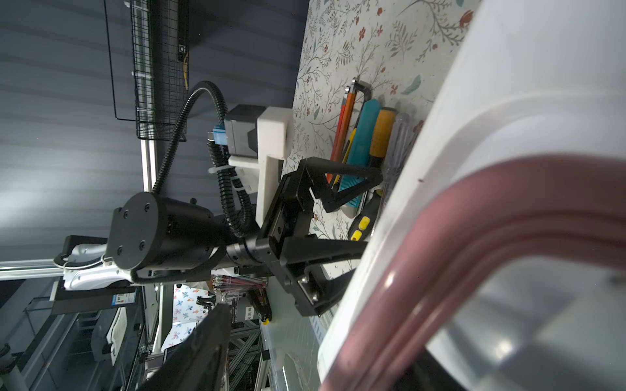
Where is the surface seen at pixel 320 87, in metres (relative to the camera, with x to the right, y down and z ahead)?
(0.040, -0.209, 0.474)

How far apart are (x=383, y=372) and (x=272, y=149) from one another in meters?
0.131

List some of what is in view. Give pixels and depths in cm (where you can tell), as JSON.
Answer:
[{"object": "teal utility knife", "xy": [362, 142], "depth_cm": 30.4}, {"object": "handle", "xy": [474, 270]}]

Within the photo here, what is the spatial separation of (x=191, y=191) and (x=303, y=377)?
0.560 meters

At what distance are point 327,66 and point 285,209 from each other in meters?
0.354

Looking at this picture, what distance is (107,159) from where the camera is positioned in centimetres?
57.7

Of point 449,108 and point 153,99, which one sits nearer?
point 449,108

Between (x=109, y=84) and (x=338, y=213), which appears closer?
(x=338, y=213)

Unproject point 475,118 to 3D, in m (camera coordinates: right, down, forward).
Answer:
(0.050, -0.019, 0.063)

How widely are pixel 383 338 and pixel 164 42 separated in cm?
66.9

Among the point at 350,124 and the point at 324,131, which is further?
the point at 324,131

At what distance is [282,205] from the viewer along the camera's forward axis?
20.5 cm

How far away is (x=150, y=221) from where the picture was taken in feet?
0.549

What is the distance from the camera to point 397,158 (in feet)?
0.813

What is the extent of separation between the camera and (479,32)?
0.063 m

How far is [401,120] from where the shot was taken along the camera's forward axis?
0.792ft

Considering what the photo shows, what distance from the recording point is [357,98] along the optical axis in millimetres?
348

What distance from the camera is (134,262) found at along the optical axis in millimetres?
164
